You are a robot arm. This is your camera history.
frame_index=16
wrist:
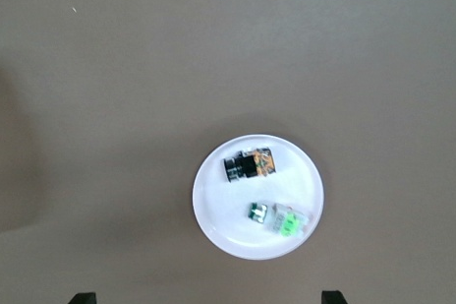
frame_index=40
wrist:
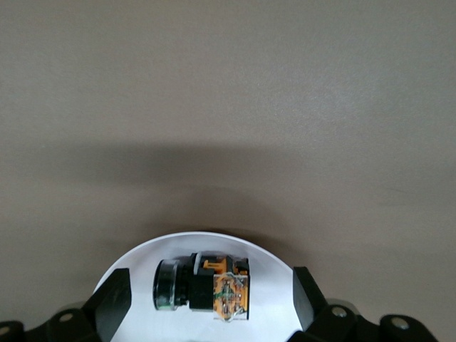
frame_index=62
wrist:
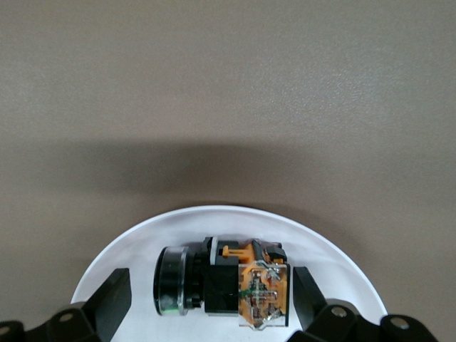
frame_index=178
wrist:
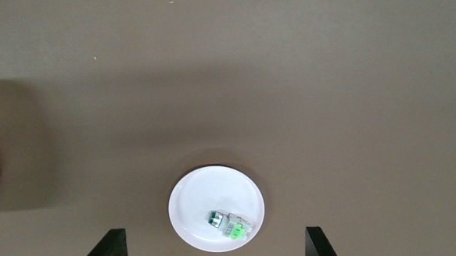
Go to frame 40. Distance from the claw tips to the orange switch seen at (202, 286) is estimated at 3 cm.
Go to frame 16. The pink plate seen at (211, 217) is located 39 cm from the end effector's fingertips.
